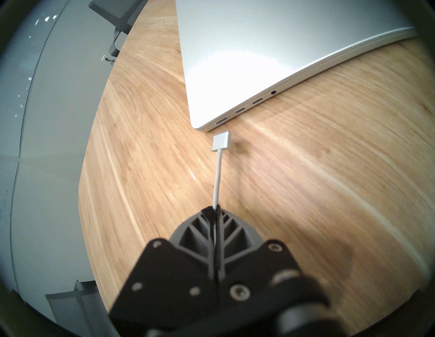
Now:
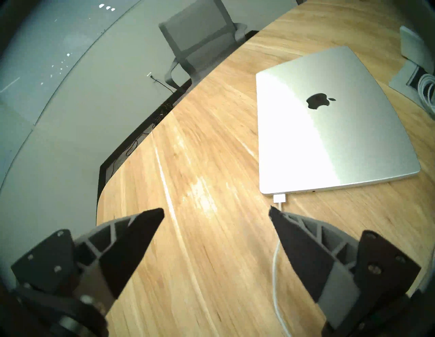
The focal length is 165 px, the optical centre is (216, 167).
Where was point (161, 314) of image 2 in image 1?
hidden
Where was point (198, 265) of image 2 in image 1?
hidden
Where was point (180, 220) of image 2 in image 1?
[130, 201]
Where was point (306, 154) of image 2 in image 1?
[245, 38]
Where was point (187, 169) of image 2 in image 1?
[125, 136]
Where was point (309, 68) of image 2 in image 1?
out of view
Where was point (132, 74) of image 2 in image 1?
[86, 65]
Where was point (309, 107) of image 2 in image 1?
out of view
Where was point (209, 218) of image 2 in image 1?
[153, 188]
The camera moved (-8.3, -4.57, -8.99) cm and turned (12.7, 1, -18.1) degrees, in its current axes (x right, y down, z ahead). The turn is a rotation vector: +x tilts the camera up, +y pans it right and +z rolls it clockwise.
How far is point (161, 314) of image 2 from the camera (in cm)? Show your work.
In image 1: hidden, so can't triangulate
Depth by eye ~ 24.2 cm
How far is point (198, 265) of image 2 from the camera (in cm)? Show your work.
In image 1: hidden, so can't triangulate
Depth by eye ~ 25.6 cm
